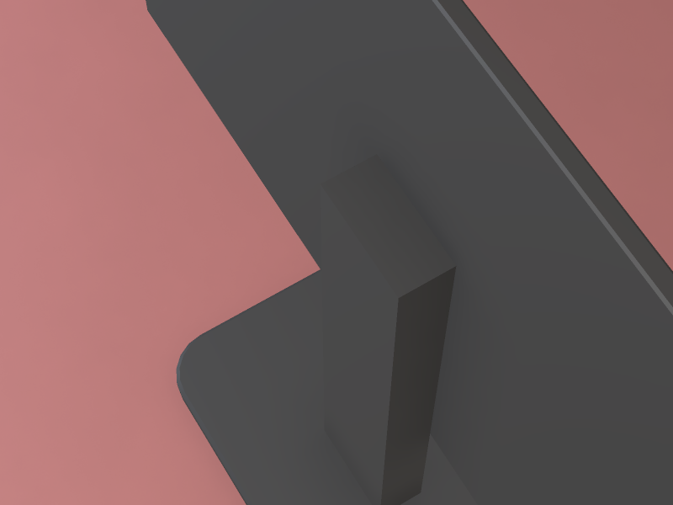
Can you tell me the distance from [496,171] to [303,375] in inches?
14.54

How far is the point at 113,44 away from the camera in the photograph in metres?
0.96

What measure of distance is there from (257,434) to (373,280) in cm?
26.3

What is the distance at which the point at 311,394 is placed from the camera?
852 mm

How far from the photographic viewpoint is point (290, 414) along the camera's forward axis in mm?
847

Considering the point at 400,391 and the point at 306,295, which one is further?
the point at 306,295

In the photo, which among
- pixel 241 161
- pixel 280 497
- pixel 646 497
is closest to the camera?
pixel 646 497

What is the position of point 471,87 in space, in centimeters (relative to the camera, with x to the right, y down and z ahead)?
(4.1, -5.1, 49.0)

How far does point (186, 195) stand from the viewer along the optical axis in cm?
91.7

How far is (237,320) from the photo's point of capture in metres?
0.87

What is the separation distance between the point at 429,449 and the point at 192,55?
23.9 centimetres

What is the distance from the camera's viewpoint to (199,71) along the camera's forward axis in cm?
81.8

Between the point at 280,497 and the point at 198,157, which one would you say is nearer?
the point at 280,497

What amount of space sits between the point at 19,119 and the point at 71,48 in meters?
0.06

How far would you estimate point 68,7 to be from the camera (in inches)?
38.34

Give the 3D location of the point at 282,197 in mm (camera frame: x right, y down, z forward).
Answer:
(-27, -27, 790)

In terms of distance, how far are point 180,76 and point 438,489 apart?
0.30 metres

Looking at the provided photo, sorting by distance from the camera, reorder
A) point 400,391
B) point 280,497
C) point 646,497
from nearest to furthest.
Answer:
point 646,497
point 400,391
point 280,497

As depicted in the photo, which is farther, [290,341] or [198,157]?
[198,157]

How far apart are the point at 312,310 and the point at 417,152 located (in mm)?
317

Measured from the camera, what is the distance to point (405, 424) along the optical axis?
2.342ft

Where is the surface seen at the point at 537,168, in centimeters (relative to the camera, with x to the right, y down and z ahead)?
(5.9, -2.5, 47.5)

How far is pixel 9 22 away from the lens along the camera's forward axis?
0.97 meters
